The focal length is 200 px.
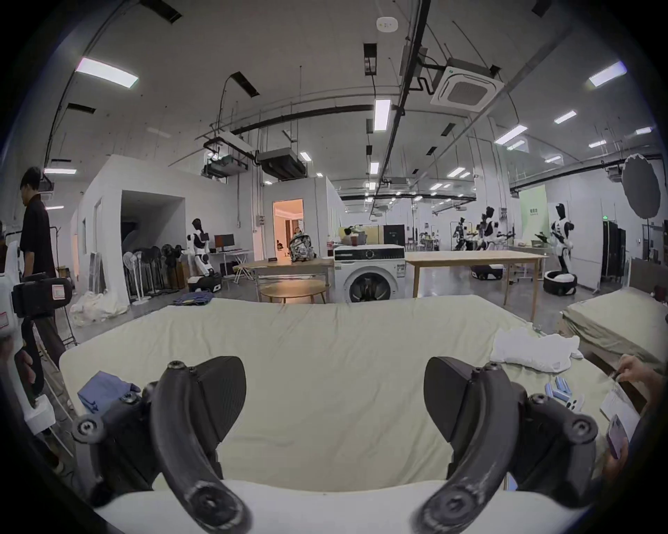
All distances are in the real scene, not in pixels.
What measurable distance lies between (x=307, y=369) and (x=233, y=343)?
33.4 centimetres

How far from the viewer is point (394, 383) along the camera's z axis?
0.45 m

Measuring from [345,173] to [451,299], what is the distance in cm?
855.9

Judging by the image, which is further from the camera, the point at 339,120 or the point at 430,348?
the point at 339,120

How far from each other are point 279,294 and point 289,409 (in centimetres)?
156.4

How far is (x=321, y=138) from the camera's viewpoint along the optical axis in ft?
23.65

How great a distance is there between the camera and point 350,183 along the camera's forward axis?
8440 mm

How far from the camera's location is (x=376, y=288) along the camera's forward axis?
1.68m

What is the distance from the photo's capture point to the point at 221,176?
5.58 m

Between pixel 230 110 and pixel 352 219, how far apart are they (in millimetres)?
6431

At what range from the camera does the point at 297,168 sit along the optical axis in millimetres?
5762

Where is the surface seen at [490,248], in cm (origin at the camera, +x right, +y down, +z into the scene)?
(341.4, -40.3, 343.9)

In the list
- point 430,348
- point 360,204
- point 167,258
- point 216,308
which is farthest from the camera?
point 360,204

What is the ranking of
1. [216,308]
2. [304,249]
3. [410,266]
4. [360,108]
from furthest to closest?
[360,108] > [304,249] > [410,266] > [216,308]

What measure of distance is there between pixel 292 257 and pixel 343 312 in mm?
1114

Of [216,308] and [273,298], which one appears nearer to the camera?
[216,308]

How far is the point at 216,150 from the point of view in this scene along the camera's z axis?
4587 mm

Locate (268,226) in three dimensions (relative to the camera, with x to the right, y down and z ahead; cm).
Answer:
(-233.8, -145.2, 672.0)

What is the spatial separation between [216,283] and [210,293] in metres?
2.80

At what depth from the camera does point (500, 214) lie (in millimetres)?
4750

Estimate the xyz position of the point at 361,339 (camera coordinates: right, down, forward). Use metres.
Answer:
(0.101, 0.267, 0.699)

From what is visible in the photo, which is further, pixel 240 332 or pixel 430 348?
pixel 240 332

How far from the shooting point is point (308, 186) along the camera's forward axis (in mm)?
6454
